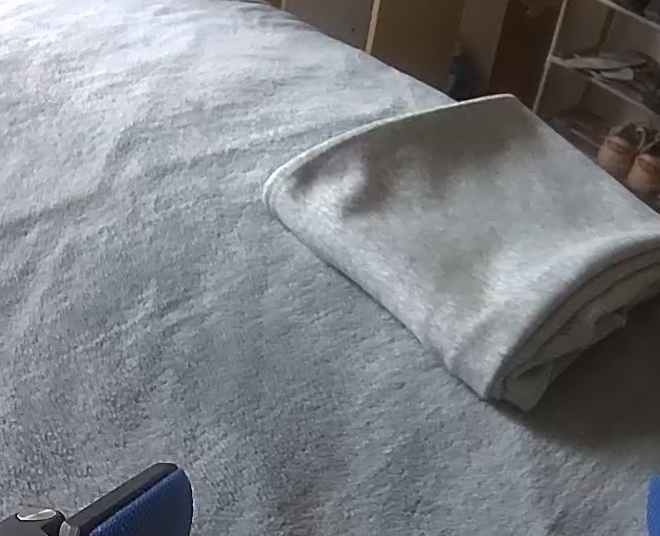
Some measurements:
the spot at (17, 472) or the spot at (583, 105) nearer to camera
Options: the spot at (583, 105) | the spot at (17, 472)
the spot at (17, 472)
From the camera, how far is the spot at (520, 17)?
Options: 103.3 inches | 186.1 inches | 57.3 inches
57.3 inches
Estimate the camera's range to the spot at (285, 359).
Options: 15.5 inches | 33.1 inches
15.5 inches
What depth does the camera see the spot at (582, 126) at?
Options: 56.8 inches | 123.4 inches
56.8 inches
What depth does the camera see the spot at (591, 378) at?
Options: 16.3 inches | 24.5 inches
16.3 inches
